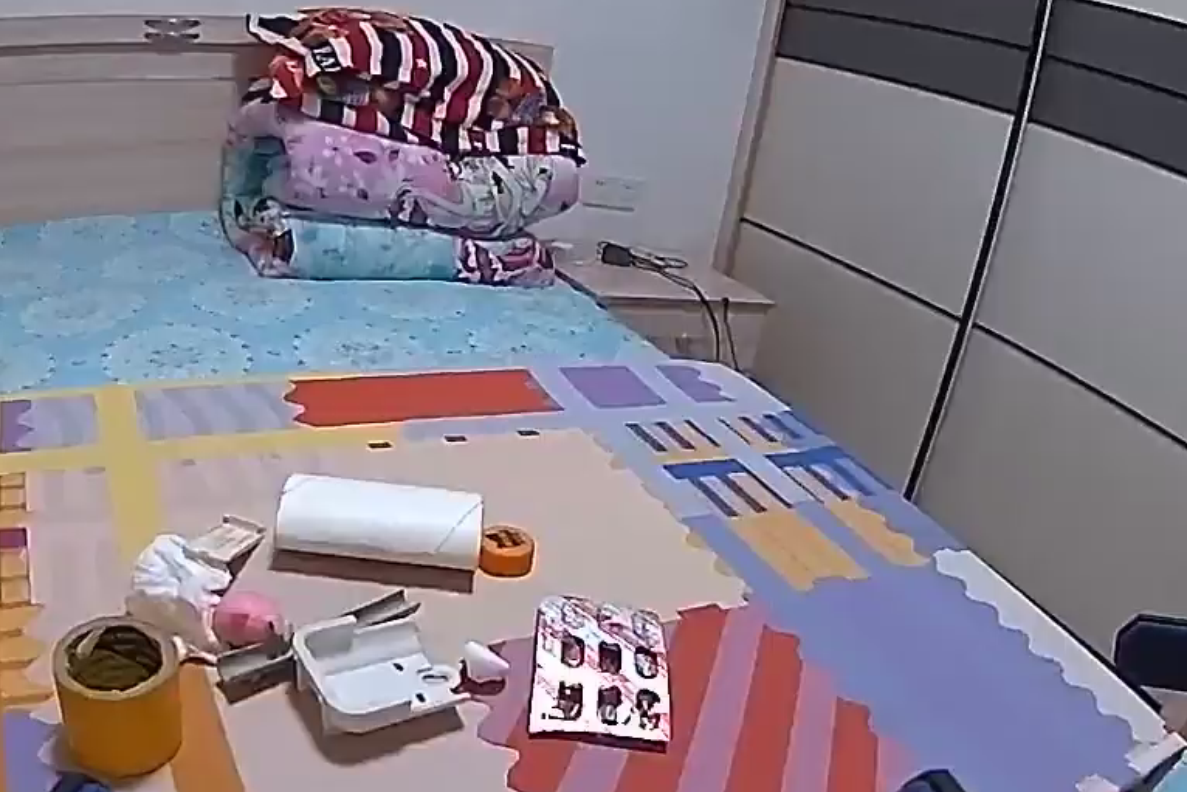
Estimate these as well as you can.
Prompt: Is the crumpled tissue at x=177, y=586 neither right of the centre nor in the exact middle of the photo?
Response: yes

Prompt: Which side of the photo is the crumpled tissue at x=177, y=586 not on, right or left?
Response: right

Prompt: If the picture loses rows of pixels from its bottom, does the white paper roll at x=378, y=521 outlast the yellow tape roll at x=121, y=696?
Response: yes

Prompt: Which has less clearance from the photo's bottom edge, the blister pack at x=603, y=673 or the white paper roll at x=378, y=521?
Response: the blister pack

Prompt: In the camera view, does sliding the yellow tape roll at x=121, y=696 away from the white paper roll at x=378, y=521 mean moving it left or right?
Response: left

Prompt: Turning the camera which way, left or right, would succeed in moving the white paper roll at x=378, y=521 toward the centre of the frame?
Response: left

